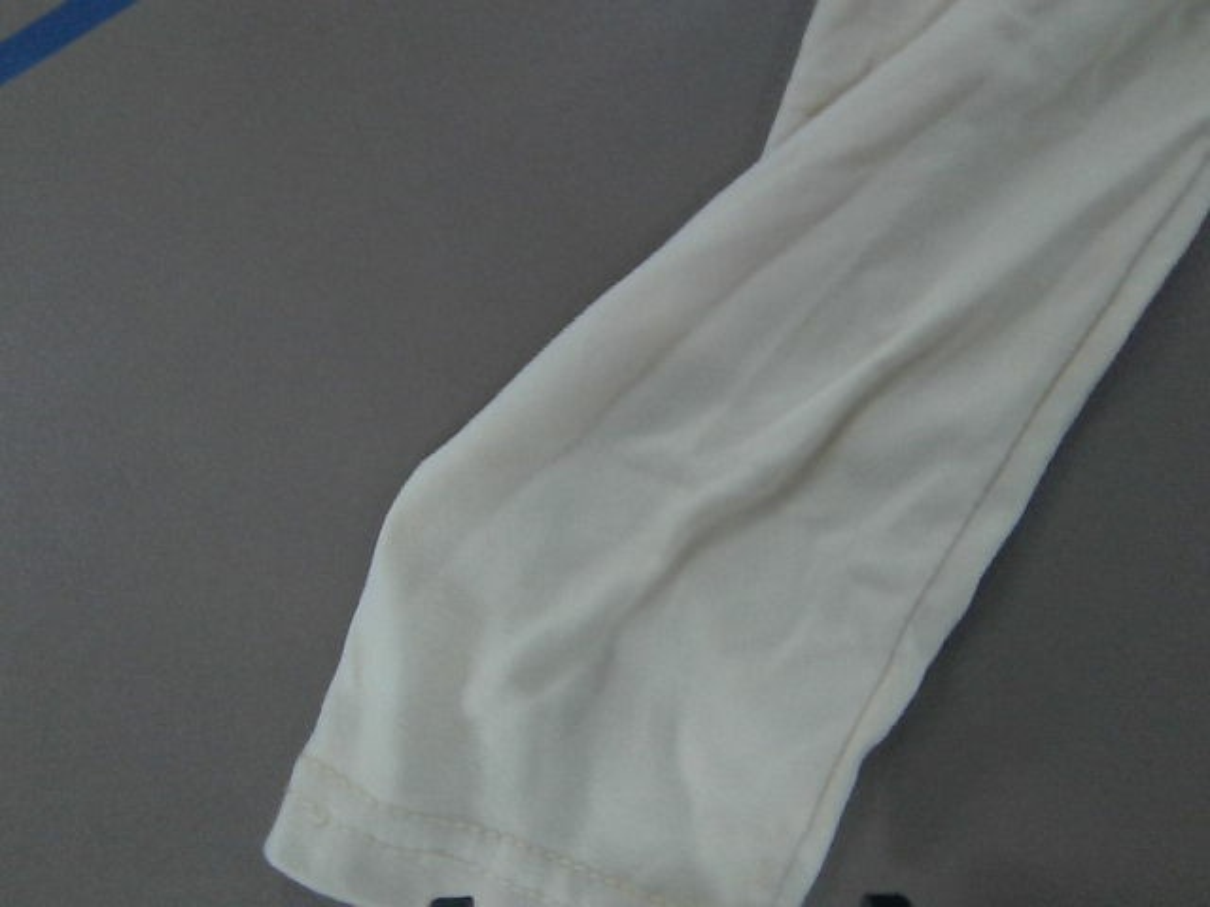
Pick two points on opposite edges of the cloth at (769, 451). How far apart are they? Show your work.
Actual span ≈ 9.2 cm
Opposite edges: (563, 331), (981, 575)
Span in pixels = sqrt((981 - 563)^2 + (575 - 331)^2) = 484 px
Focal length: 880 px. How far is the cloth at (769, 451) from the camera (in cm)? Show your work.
Depth = focal length * actual span / span in pixels = 880 * 9.2 / 484 = 16.7 cm
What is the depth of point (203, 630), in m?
0.18
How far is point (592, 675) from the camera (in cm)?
16.9
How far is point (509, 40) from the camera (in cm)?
19.1
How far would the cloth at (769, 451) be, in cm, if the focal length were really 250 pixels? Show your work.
Depth = focal length * actual span / span in pixels = 250 * 9.2 / 484 = 4.8 cm
